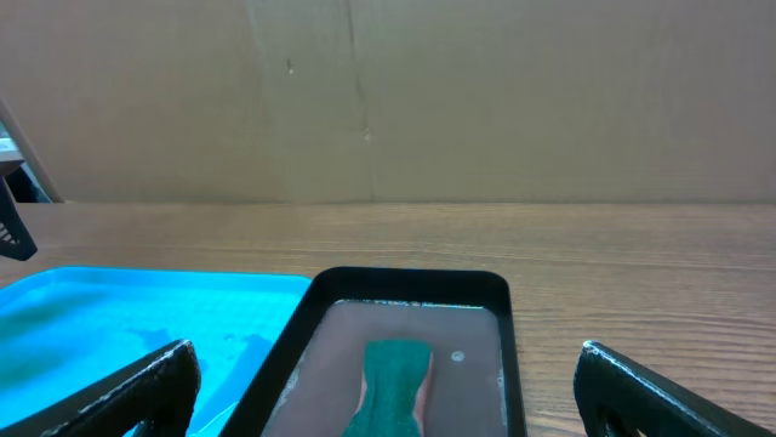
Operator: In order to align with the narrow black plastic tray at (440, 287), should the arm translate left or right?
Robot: Right!
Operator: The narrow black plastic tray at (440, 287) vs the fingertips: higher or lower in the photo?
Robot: In the photo, the narrow black plastic tray at (440, 287) appears higher than the fingertips.
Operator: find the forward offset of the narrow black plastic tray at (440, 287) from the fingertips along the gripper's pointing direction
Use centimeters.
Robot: The narrow black plastic tray at (440, 287): 25.2 cm.
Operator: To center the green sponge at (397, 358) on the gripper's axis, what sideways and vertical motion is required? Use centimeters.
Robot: The alignment correction needed for the green sponge at (397, 358) in gripper coordinates is 0.9 cm to the right and 16.5 cm down.
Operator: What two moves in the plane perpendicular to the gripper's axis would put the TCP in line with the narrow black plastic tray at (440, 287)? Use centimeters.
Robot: Shift 5.3 cm to the right and 15.1 cm down.
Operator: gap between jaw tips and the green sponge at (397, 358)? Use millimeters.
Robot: I'd put it at 237 mm.
